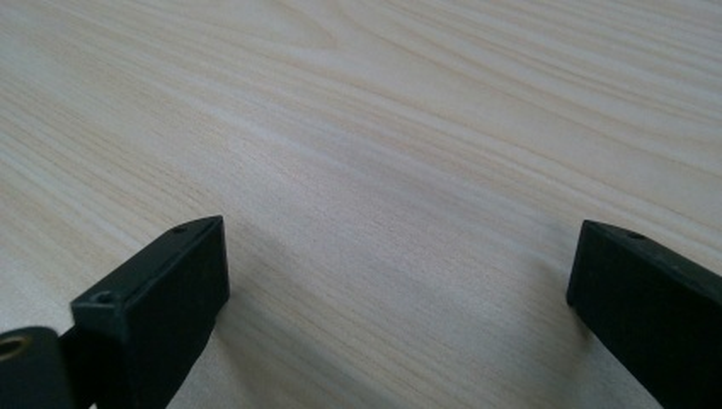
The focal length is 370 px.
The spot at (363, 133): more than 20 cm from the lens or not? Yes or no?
no
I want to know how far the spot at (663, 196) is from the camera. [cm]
Looks like 11.2 cm.
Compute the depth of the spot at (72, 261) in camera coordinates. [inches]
Estimated at 4.1 in.
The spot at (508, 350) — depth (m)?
Somewhere near 0.092 m.
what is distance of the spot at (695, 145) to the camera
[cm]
Close to 12.1 cm.
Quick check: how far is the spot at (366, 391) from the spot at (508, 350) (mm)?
About 37 mm, straight-line.
